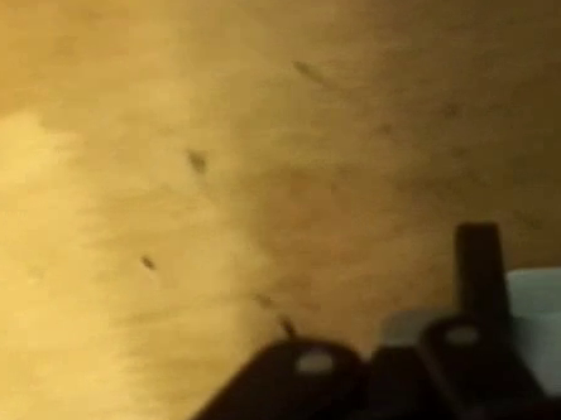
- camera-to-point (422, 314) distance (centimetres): 17.2
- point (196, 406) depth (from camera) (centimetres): 19.4
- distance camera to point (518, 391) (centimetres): 10.3
